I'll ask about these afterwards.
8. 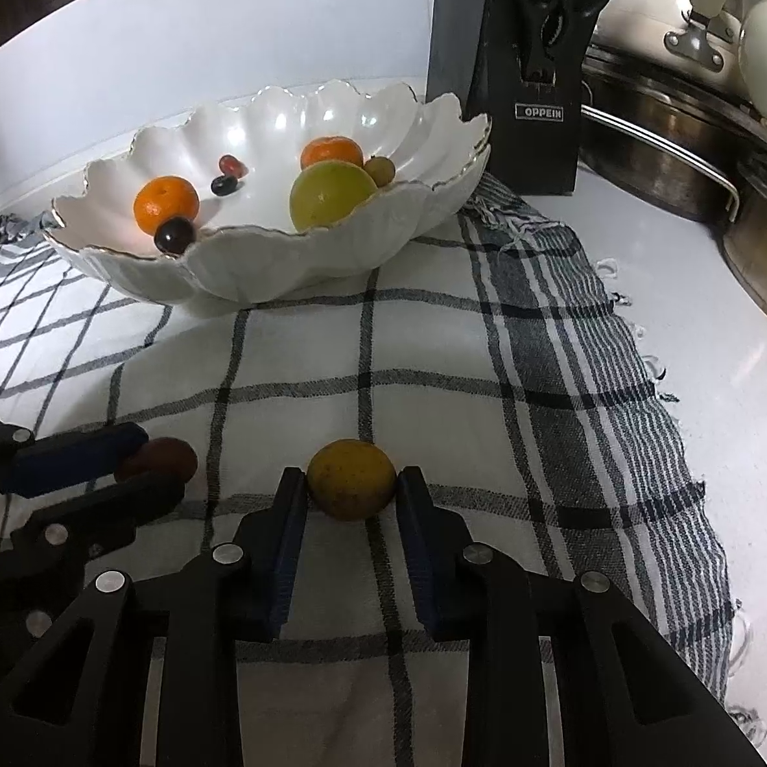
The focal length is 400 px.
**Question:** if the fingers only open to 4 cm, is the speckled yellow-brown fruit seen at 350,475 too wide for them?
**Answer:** No

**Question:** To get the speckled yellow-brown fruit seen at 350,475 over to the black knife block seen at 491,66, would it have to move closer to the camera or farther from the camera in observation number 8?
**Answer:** farther

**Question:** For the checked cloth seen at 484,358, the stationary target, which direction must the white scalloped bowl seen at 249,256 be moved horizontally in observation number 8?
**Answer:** right

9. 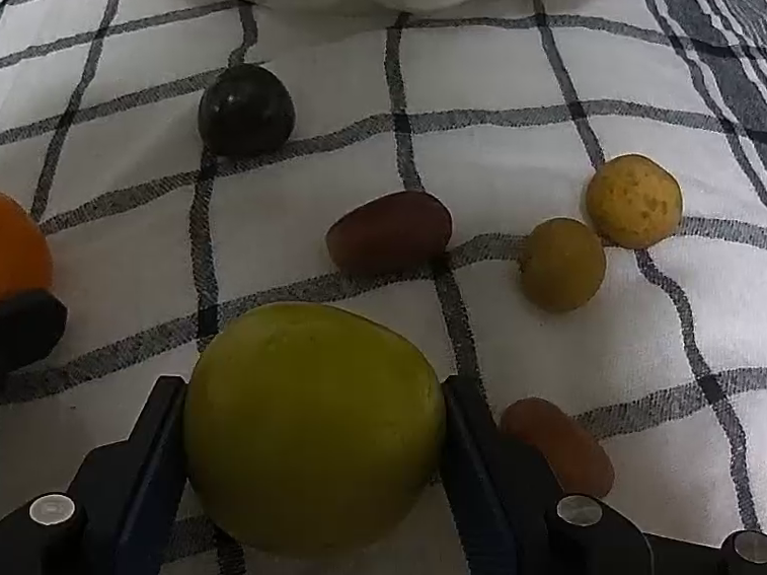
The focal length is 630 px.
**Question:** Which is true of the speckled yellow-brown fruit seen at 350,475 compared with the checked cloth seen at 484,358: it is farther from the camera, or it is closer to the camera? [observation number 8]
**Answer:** closer

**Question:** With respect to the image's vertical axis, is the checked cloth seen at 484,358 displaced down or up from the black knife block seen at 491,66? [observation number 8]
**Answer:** down

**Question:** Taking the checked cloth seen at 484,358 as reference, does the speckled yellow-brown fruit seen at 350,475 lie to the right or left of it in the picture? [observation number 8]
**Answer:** left

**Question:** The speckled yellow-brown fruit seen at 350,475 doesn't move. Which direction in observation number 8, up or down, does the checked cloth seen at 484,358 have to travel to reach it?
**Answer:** down

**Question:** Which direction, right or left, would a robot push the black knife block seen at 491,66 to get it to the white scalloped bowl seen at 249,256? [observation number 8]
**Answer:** left

